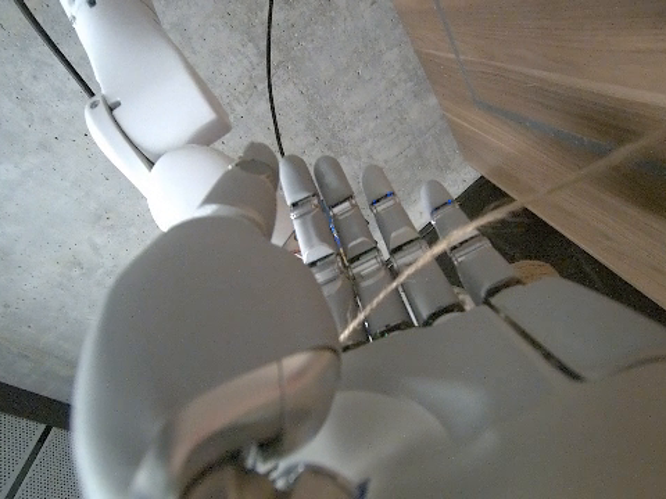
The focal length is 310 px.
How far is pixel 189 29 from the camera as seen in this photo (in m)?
0.675

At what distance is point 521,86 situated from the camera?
1.423ft

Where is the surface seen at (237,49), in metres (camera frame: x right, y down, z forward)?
(-0.203, -0.401, 0.702)

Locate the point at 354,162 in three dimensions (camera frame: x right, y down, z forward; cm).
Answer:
(6.4, -22.3, 86.9)

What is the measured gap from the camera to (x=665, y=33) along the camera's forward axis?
22.4 cm

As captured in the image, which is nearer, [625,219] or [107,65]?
[107,65]

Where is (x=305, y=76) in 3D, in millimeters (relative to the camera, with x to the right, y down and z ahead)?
(-60, -375, 747)

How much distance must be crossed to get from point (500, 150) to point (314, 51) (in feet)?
1.514

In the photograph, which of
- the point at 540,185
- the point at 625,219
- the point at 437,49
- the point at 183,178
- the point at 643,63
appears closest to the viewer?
the point at 183,178

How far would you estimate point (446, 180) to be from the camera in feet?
3.086

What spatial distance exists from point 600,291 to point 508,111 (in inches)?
12.78

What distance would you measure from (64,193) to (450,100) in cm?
95.0

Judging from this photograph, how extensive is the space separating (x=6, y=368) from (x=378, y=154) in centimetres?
131.2

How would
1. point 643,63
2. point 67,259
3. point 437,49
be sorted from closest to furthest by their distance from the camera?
point 643,63, point 437,49, point 67,259

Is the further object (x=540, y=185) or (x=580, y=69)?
(x=540, y=185)

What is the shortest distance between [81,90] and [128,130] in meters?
0.664

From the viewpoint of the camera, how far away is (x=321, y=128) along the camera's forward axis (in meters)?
0.810

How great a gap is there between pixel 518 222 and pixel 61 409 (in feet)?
5.158

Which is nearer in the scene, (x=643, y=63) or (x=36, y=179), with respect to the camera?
(x=643, y=63)

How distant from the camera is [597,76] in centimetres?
30.3

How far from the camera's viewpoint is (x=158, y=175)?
0.221m

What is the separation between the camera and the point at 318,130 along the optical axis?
2.666ft

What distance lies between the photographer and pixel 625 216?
385mm
